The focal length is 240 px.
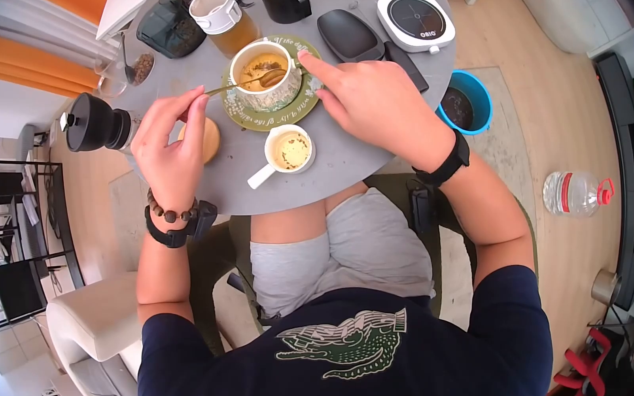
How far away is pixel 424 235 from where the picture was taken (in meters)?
0.573

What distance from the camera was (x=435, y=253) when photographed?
58.4 cm

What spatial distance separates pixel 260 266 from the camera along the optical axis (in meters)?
0.468

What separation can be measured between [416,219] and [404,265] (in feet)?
0.479

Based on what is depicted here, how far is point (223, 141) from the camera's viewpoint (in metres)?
0.370

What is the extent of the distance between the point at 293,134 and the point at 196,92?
0.161 metres

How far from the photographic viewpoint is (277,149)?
33.4cm

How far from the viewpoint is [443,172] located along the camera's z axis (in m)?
0.244

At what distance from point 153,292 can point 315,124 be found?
1.213ft

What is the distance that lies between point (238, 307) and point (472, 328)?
1.117 metres

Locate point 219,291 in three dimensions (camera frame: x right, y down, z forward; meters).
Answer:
(-0.485, 0.472, 1.087)

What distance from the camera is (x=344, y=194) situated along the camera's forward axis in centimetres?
52.8

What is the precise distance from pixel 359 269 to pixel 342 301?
89mm

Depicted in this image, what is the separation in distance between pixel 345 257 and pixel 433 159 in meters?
0.306

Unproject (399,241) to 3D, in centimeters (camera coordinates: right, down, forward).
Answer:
(18.3, 9.7, 51.2)

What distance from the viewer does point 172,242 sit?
277 millimetres

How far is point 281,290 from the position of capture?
460 mm

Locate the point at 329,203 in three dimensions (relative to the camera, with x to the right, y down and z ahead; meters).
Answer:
(0.026, 0.011, 0.513)
